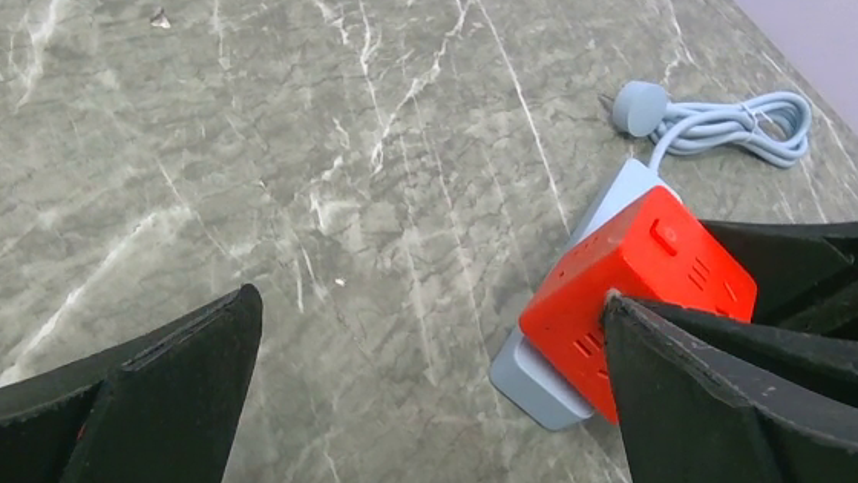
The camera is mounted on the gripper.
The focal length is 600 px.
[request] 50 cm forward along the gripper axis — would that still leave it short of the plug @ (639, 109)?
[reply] No
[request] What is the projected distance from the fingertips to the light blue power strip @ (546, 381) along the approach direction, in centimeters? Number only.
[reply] 3
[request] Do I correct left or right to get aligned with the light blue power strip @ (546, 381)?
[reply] right
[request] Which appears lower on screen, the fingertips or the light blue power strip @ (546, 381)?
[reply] The light blue power strip @ (546, 381)
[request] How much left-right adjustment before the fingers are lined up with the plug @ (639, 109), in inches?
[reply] right 5
